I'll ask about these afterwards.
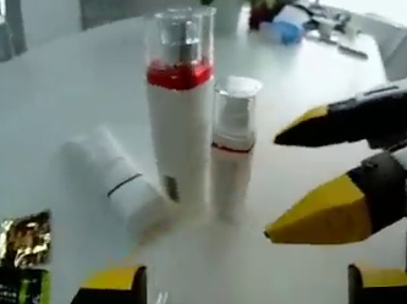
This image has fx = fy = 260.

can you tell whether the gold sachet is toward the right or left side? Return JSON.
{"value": "left"}
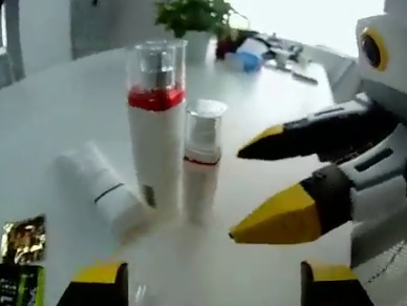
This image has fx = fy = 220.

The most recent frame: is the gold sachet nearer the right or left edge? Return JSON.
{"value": "left"}
